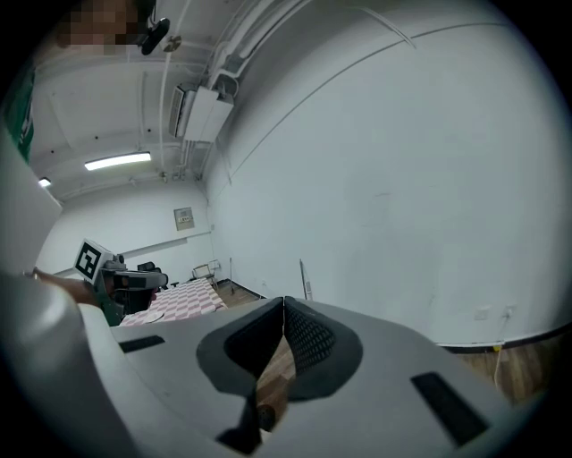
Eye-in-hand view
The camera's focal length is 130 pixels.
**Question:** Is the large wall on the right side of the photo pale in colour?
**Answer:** Yes, it is pale.

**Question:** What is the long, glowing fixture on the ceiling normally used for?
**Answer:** It is normally used to illuminate a room.

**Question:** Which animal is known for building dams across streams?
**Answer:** The beaver

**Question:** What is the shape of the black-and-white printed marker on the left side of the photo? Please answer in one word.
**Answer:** Square

**Question:** The spot at pixel (308, 289) is how far from the camera? Reply in plain English.
**Answer:** Relative to the camera, the spot at pixel (308, 289) sits at a depth of 4.3 ft.

